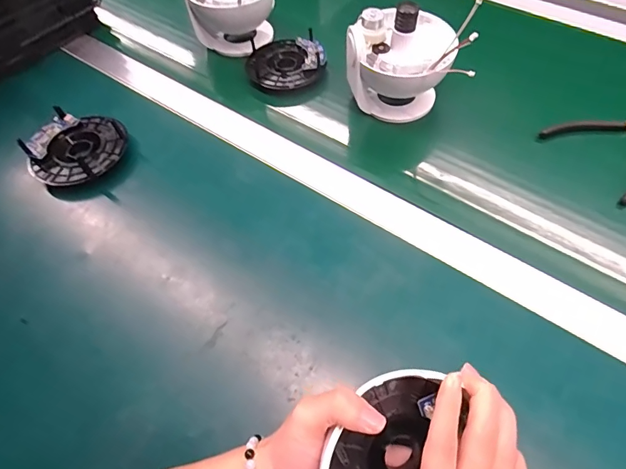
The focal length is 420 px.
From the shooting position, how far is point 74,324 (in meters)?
0.378

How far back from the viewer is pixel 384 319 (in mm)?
354

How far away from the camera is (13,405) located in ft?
1.144

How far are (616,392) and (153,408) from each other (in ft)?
1.164

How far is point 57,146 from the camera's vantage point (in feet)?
1.551

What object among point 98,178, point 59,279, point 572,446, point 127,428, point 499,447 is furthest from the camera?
point 98,178

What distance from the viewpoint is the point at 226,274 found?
39.2 cm

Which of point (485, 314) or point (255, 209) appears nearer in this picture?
point (485, 314)

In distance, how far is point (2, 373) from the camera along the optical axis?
36.3 centimetres

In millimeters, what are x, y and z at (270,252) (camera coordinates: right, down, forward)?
(-40, 17, 397)

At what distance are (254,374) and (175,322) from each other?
0.293 feet

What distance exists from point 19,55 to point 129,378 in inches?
18.56

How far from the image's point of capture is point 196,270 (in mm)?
400

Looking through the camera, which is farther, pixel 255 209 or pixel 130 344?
pixel 255 209

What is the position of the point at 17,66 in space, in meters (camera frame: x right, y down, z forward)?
(-0.385, -0.220, 0.574)

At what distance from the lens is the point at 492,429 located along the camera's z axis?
0.762ft

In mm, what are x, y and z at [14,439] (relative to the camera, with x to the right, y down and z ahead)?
(-228, 157, 336)

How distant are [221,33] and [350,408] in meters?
0.547

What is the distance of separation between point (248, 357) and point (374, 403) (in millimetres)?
124

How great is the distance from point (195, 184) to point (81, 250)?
0.411 feet

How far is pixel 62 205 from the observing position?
1.496ft

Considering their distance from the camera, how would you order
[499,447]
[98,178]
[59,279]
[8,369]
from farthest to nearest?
[98,178] → [59,279] → [8,369] → [499,447]

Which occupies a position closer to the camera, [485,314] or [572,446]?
[572,446]
